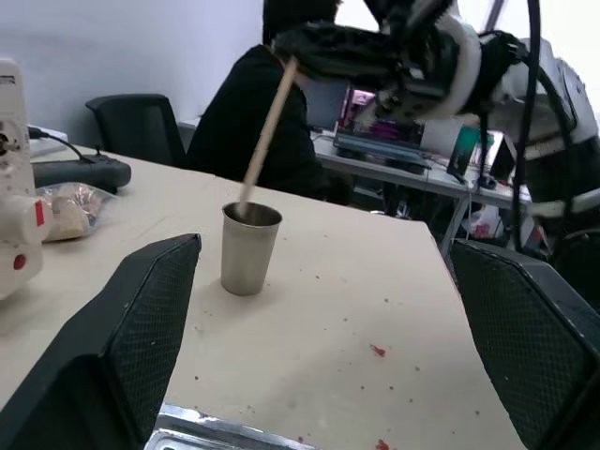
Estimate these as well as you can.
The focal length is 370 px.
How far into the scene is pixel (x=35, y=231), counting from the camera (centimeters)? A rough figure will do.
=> 28
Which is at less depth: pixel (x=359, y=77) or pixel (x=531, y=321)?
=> pixel (x=531, y=321)
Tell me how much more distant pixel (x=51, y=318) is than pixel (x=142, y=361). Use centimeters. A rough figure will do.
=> 23
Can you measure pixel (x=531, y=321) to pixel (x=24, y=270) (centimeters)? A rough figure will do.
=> 34
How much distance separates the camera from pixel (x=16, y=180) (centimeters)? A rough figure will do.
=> 27
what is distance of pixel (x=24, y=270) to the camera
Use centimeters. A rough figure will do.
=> 29
